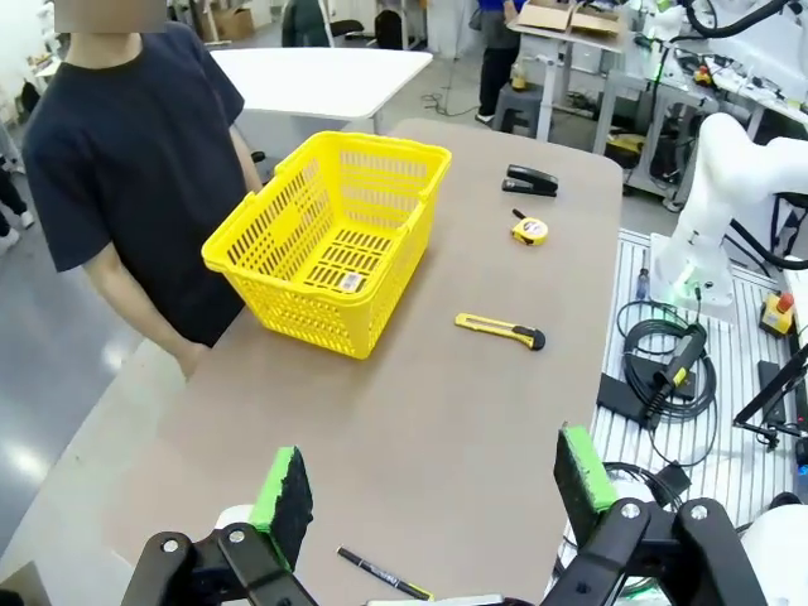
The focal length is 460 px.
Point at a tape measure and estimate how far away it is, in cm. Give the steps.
Location: (528, 230)
Edge pixels: (516, 224), (546, 238)
Apparent size = √((546 - 516)² + (238 - 224)²) = 33 px
Physical size ≈ 6.3 cm
Depth = focal length · physical size / apparent size = 460 · 6.3 / 33 = 87.8 cm
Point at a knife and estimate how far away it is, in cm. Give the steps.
Location: (500, 332)
Edge pixels: (457, 314), (544, 342)
Apparent size = √((544 - 457)² + (342 - 314)²) = 91 px
Physical size ≈ 14.4 cm
Depth = focal length · physical size / apparent size = 460 · 14.4 / 91 = 72.8 cm
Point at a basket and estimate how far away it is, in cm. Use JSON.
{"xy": [332, 240], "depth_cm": 85.1}
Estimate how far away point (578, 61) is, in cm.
311.3
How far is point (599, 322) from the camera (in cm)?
71.4
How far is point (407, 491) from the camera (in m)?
0.56
